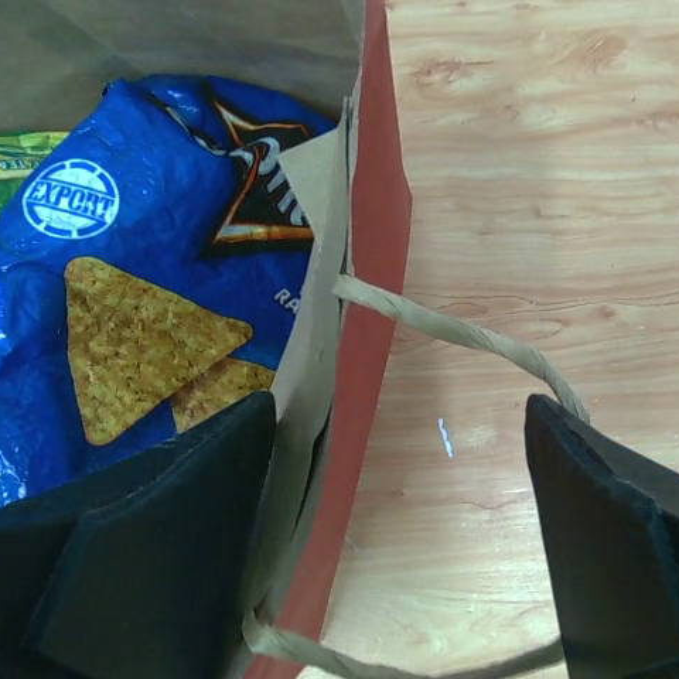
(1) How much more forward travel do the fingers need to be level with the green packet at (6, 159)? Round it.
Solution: approx. 5 in
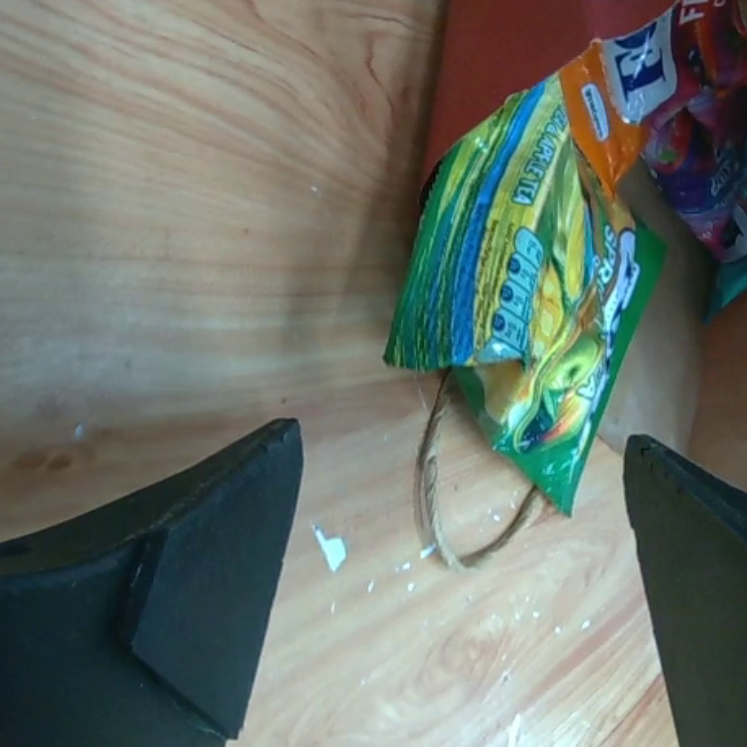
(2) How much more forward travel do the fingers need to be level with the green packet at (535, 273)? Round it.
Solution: approx. 2 in
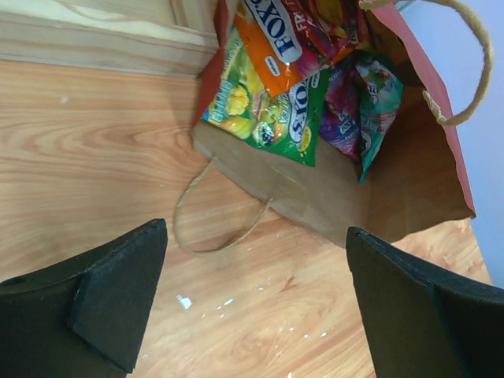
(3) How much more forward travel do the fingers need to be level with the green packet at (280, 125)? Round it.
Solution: approx. 8 in
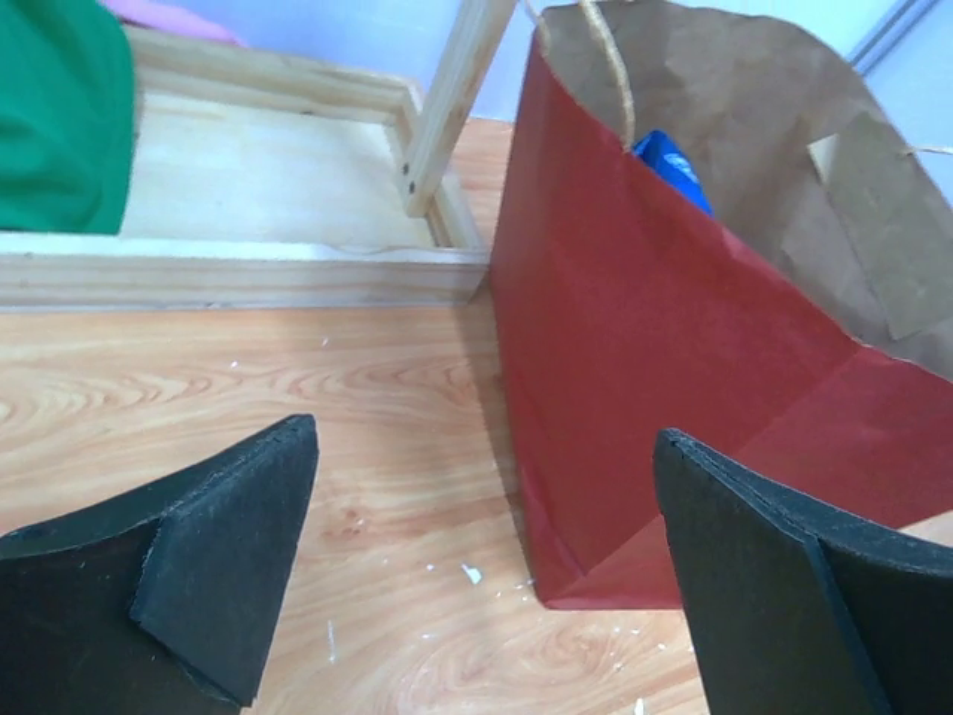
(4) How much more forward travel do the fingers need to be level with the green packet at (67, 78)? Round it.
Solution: approx. 12 in
